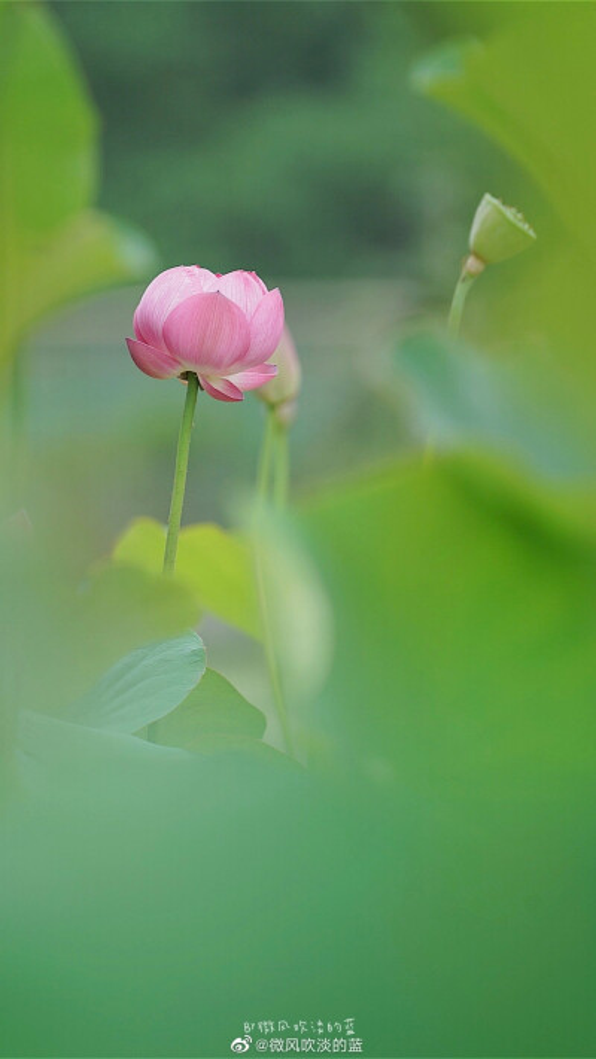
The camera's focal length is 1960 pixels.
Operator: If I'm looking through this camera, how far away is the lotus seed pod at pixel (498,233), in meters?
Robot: approx. 1.904 meters
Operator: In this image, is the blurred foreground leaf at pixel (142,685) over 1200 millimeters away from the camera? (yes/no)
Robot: yes
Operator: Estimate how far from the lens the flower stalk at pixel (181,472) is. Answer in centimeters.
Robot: approx. 201.9 centimeters
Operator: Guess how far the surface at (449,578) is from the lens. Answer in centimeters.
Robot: approx. 129.8 centimeters
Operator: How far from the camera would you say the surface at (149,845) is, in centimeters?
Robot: approx. 131.6 centimeters
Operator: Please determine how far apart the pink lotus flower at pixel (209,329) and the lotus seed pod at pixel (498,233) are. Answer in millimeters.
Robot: approx. 298 millimeters
